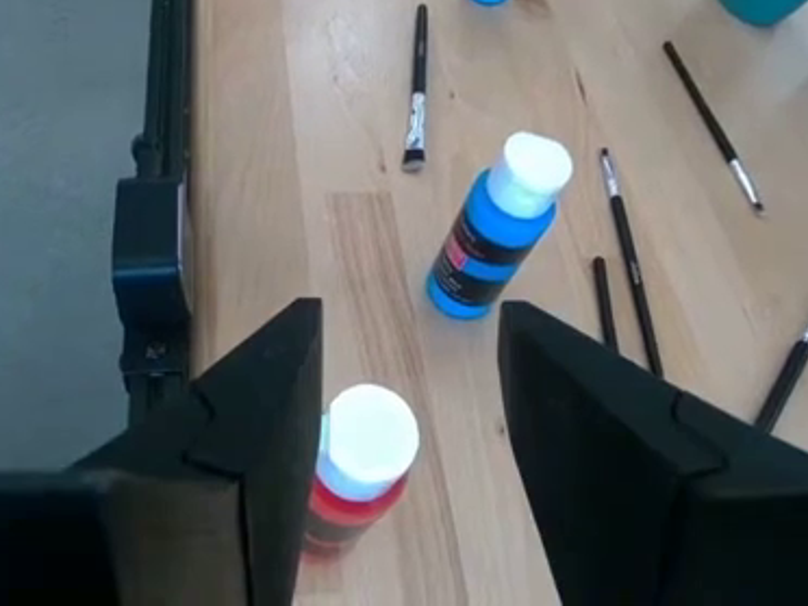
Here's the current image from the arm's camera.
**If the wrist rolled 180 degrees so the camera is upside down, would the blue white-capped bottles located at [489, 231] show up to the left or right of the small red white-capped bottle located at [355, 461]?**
Left.

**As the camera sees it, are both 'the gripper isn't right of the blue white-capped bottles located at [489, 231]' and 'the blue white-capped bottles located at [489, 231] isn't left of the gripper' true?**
Yes.

